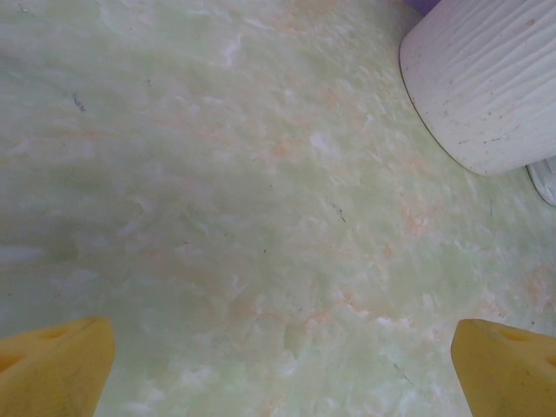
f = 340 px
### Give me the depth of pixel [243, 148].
about 23.7 centimeters

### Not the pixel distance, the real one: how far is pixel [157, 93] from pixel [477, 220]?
about 35.3 centimeters

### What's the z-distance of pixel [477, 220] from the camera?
about 38.0 centimeters

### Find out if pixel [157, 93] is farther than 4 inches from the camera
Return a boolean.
true

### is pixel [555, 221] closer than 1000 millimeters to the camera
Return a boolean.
true

